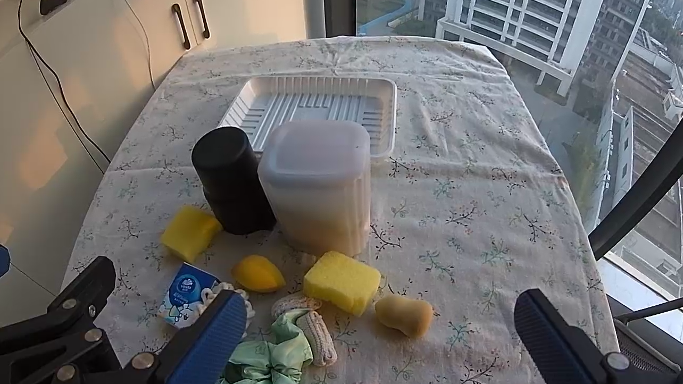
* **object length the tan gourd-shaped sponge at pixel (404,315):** 0.059 meters.
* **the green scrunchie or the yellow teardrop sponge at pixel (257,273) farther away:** The yellow teardrop sponge.
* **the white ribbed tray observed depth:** 0.538 meters.
